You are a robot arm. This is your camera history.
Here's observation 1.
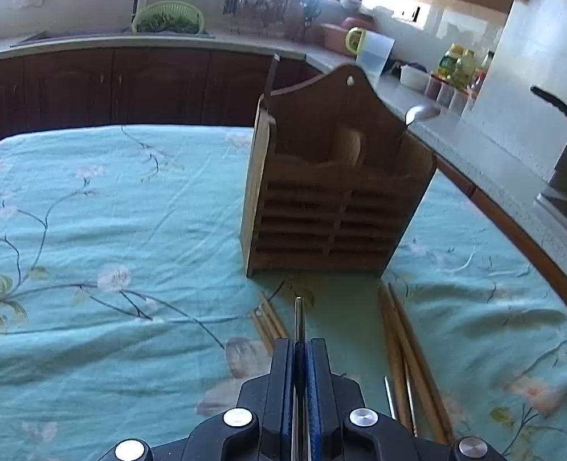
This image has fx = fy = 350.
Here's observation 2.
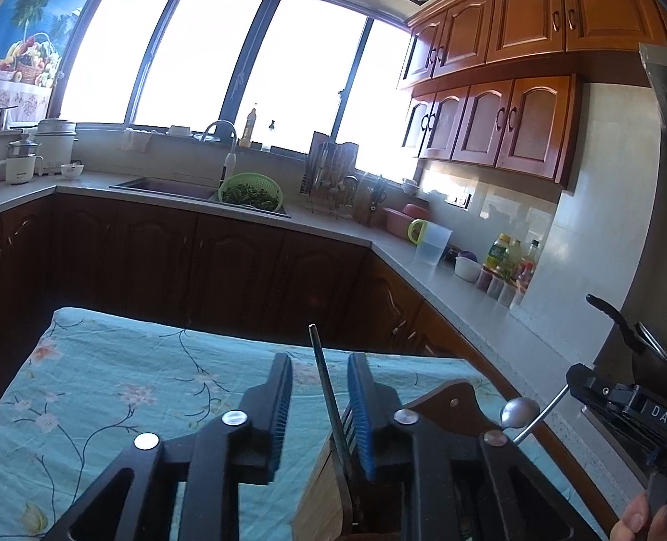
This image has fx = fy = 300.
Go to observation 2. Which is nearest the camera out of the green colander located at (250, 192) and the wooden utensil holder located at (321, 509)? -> wooden utensil holder
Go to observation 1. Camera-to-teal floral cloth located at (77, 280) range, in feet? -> 0.8
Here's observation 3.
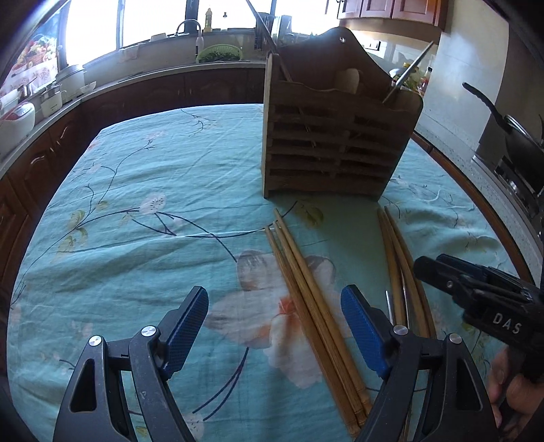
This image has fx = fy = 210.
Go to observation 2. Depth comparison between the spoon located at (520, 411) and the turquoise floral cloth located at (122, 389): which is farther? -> turquoise floral cloth
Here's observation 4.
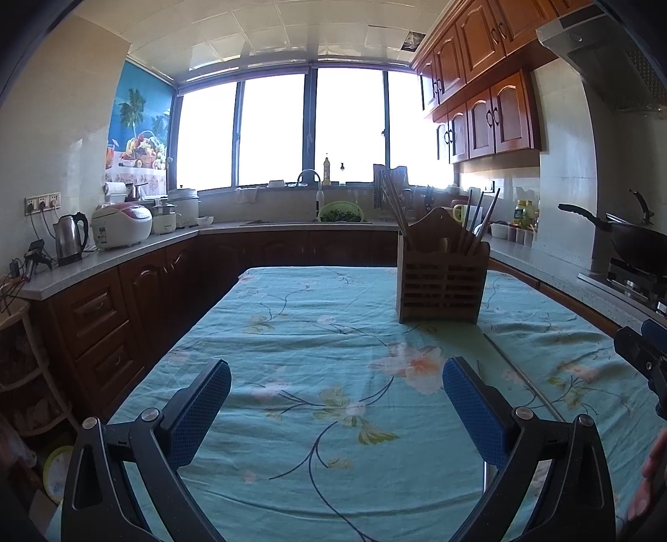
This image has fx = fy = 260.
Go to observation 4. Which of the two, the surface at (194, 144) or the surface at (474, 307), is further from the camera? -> surface at (194, 144)
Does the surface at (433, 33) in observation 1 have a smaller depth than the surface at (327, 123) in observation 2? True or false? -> true
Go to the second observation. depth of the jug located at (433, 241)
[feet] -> 3.8
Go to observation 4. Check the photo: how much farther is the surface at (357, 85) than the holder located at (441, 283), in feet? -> 4.5
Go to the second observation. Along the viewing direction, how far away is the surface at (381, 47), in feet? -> 5.1
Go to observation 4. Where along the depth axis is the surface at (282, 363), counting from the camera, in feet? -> 1.0
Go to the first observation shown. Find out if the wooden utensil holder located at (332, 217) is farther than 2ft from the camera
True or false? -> false
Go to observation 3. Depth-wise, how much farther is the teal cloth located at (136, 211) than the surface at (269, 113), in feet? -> 0.1
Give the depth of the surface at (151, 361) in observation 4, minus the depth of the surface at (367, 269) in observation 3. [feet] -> 2.5
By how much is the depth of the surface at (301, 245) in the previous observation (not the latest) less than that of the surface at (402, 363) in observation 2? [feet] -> 1.1
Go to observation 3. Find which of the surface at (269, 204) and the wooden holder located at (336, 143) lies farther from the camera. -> surface at (269, 204)
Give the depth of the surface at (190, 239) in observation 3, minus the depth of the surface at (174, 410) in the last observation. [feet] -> 0.3
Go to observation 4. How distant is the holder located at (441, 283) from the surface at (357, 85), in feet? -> 7.3
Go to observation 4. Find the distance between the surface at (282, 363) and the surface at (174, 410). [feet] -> 0.8
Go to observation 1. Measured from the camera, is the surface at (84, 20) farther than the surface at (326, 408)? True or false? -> true
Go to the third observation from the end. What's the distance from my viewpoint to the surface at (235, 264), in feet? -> 3.7
